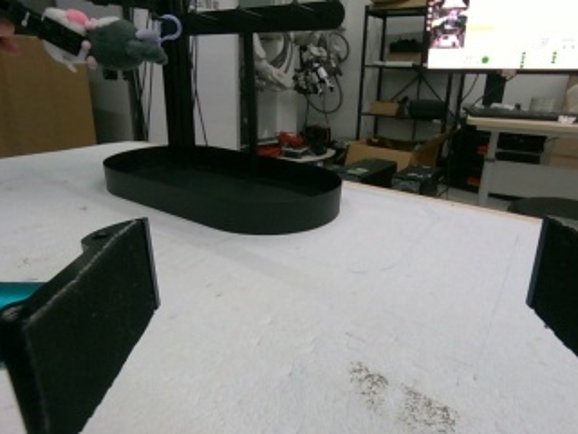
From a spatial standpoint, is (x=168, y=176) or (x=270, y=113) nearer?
(x=168, y=176)

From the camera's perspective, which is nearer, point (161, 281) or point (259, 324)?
point (259, 324)

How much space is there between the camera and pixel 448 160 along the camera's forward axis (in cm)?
272.9

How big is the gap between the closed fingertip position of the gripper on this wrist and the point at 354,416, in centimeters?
9.3

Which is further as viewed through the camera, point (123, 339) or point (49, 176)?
point (49, 176)

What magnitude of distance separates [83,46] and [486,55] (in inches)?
59.79

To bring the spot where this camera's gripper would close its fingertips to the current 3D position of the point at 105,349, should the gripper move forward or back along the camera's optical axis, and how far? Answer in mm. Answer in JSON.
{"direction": "back", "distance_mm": 40}

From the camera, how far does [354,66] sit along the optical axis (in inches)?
128.26

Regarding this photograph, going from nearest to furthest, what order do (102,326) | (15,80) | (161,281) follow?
1. (102,326)
2. (161,281)
3. (15,80)

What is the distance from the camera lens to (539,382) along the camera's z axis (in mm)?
181

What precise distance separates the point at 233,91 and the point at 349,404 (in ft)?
7.73

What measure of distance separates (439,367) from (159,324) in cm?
15.0

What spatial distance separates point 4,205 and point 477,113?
1.41 meters

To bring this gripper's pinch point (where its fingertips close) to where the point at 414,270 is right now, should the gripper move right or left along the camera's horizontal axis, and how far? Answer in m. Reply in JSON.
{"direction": "right", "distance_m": 0.079}

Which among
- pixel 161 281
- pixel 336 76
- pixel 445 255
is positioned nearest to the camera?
pixel 161 281

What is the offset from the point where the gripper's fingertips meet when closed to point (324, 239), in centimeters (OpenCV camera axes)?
(1.8, 1.3, 22.1)

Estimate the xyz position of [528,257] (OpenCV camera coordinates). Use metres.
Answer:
(0.189, 0.032, 0.304)

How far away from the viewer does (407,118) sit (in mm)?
2993

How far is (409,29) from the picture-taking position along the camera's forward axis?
299.9 cm

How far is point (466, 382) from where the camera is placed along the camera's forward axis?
18.1 cm

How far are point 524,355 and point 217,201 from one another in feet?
0.81

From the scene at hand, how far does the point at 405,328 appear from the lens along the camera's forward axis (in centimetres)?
21.9

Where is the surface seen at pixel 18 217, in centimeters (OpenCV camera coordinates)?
(-24.9, 0.1, 36.6)

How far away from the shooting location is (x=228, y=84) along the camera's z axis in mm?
2291

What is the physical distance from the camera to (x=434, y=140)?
8.566 feet

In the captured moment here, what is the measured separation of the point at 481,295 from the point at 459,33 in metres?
1.57

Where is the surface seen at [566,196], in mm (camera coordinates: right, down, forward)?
(1182, -88, 1631)
